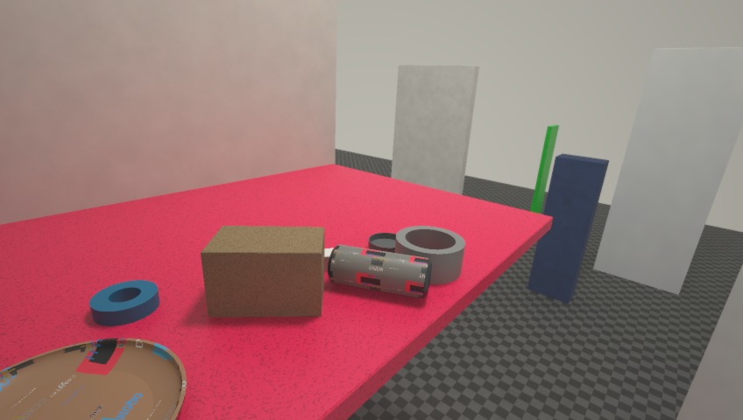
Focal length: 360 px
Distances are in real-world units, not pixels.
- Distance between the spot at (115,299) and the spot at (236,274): 15.9 cm
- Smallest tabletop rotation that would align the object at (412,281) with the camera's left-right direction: 14 degrees
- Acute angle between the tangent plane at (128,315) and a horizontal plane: 90 degrees
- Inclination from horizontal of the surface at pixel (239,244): 0 degrees
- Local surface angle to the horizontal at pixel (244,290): 90 degrees
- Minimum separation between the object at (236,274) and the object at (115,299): 6.5 cm
